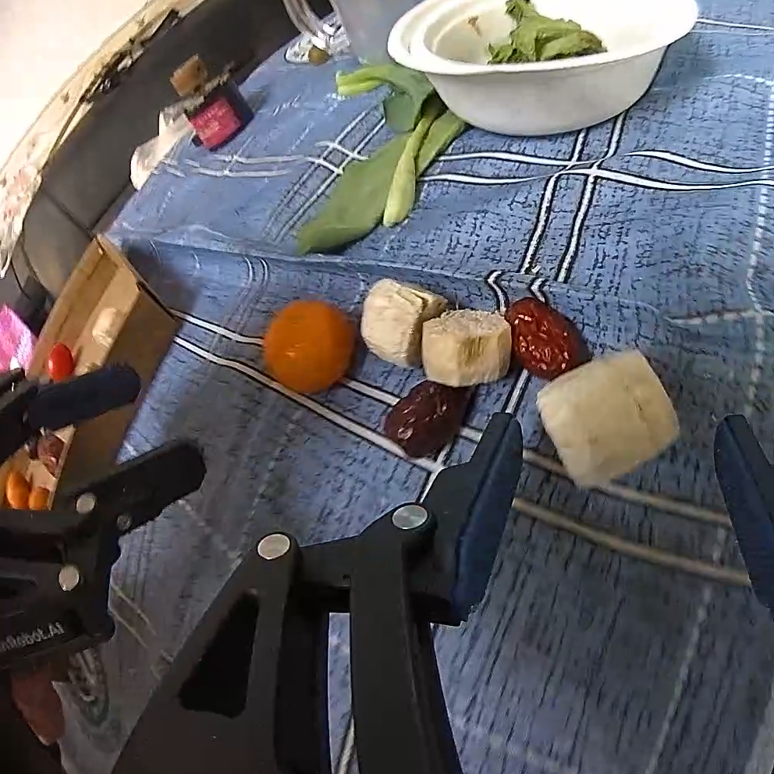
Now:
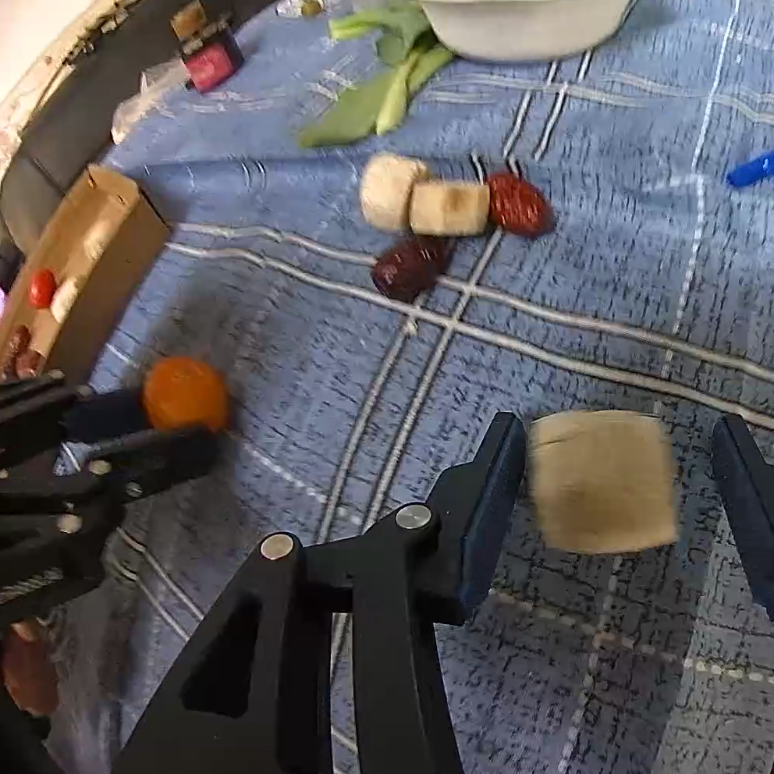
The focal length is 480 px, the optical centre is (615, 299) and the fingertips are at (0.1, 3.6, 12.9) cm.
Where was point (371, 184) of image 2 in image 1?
[372, 321]
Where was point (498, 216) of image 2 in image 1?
[524, 360]
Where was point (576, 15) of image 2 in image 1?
[602, 82]
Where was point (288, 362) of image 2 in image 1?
[307, 510]
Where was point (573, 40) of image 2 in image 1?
[601, 108]
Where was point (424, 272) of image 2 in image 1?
[444, 426]
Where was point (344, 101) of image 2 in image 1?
[349, 177]
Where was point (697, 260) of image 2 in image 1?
[753, 408]
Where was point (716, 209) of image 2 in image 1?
out of view
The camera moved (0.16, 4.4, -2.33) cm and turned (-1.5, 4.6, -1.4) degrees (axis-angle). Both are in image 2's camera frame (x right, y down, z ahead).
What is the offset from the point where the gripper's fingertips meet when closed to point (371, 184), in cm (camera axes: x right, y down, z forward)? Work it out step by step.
Same point in image 1: (372, 321)
Lens distortion: too large to triangulate
Estimated depth: about 15.9 cm
Right of the camera: about -9.1 cm
Down from the camera: about -4.3 cm
From the fingertips = (right, down, depth) - fingertips = (-9.1, -4.3, 15.9) - (0.1, 3.6, 12.9) = (-9.2, -7.9, 3.0) cm
Would the fingertips close on that exact spot? no
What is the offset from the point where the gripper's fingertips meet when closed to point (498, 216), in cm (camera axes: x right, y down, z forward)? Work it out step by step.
Same point in image 1: (524, 360)
Lens distortion: small
Corrected for the turn = (524, 360) rotated by (1.5, -4.6, 1.4) degrees = (482, 346)
Parallax in y = 346 - 216 = 130 px
Pixels from centre = 346 - 299 = 47 px
Depth = (focal length * move down - pixels from centre * move ahead) / parallax = (480 * 4.4 - 47 * (-2.33)) / 130 = (2112 - (-109.51)) / 130 = 2221.51 / 130 = 17.1 cm
Right of the camera = (x - centre x) * depth / focal length = (498 - 615) * 17.1 / 480 = -4.2 cm
Down from the camera = (y - centre y) * depth / focal length = (216 - 299) * 17.1 / 480 = -3.0 cm
From the fingertips = (right, down, depth) - fingertips = (-4.2, -3.0, 17.1) - (0.1, 3.6, 12.9) = (-4.3, -6.6, 4.2) cm
Would the fingertips close on that exact spot? no
